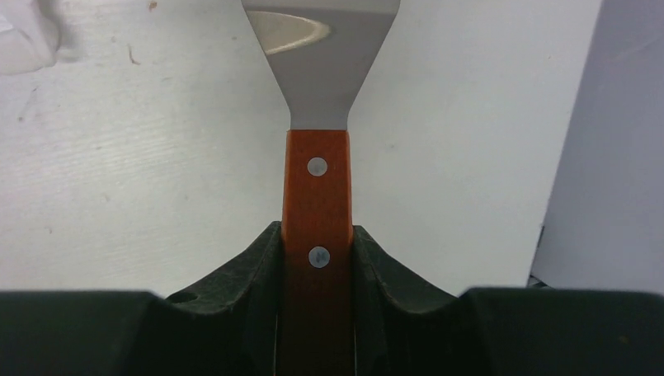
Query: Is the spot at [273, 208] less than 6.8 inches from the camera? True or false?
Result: False
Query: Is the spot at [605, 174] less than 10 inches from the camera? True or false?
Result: False
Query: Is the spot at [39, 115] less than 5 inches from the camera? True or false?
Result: False
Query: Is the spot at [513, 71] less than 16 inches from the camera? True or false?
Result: True
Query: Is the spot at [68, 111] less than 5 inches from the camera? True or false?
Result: False
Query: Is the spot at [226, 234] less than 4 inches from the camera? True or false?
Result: False
